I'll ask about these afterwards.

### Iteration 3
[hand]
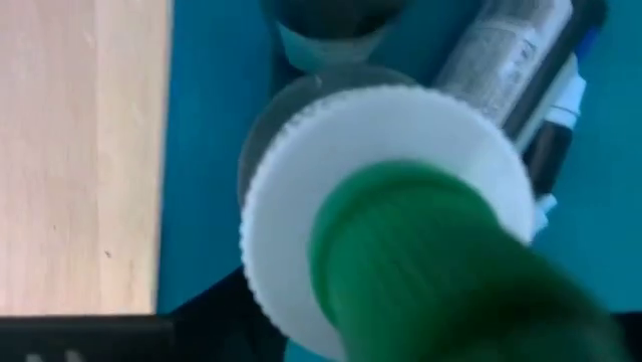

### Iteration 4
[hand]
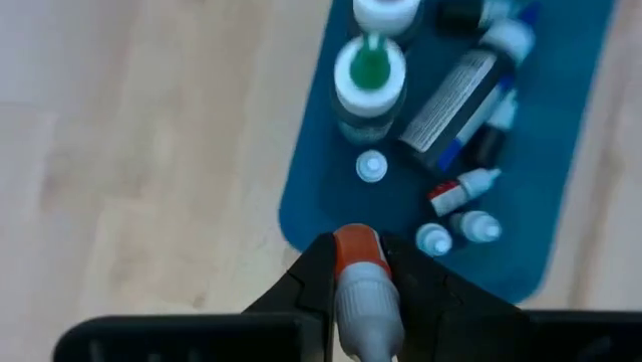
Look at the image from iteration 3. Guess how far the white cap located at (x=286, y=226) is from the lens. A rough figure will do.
5 centimetres
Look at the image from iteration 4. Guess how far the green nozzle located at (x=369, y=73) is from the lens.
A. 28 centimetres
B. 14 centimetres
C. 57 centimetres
B. 14 centimetres
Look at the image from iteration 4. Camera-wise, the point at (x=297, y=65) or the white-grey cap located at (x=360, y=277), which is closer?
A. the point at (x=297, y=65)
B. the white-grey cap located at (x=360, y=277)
B. the white-grey cap located at (x=360, y=277)
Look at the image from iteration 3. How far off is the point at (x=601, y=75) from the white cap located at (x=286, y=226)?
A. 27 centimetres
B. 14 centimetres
B. 14 centimetres
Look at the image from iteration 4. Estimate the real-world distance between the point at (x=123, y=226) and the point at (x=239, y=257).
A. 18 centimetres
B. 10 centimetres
B. 10 centimetres
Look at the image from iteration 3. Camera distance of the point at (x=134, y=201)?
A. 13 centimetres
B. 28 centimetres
A. 13 centimetres
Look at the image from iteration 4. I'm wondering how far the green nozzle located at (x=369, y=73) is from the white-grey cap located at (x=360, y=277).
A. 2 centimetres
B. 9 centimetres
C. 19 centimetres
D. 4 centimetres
B. 9 centimetres
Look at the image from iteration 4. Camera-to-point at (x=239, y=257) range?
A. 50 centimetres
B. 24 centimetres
B. 24 centimetres
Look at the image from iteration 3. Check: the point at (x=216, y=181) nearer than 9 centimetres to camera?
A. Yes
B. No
B. No
